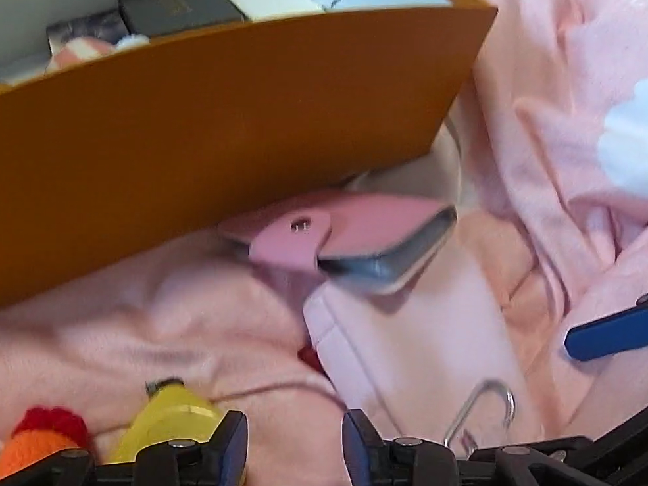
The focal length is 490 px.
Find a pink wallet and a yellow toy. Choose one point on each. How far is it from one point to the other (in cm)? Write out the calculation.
Pink wallet: at (351, 241), depth ≈ 21.1 cm
Yellow toy: at (166, 425), depth ≈ 17.9 cm
Difference across the image ≈ 10.4 cm
Depth difference = 21.1 - 17.9 = 3.2 cm
Straight-line distance = √(difference across the image² + depth difference²) = √(10.4² + 3.2²) = 10.9 cm
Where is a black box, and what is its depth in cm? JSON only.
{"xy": [180, 7], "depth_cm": 28.9}
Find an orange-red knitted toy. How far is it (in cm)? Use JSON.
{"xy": [41, 438], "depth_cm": 15.5}
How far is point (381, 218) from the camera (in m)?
0.222
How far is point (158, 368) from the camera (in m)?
0.201
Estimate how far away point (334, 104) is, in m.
0.215
